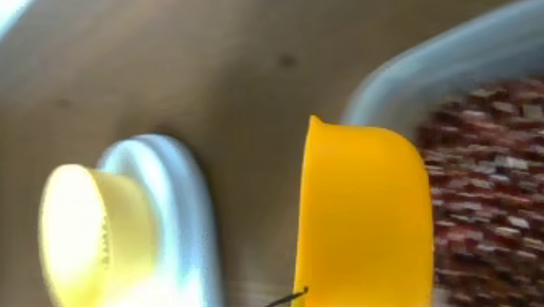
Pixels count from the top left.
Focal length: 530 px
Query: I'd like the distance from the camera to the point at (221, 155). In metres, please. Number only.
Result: 0.406
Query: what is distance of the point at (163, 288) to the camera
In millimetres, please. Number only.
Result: 401
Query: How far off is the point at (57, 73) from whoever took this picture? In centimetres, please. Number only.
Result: 67.2
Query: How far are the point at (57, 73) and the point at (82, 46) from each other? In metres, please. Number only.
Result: 0.081
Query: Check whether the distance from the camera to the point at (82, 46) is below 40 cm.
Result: no
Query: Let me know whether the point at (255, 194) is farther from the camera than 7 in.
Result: yes
